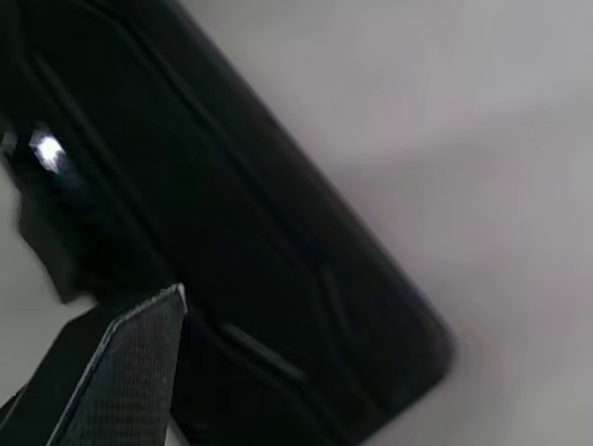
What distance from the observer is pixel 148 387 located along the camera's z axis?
8.3 centimetres

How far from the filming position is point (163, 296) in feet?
0.306

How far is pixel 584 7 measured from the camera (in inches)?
11.54

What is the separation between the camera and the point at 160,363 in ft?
0.294

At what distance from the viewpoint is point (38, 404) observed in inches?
2.53

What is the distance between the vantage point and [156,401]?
86 mm

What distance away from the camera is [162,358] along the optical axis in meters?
0.090

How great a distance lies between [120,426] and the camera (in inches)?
2.83

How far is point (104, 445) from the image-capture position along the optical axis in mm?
67
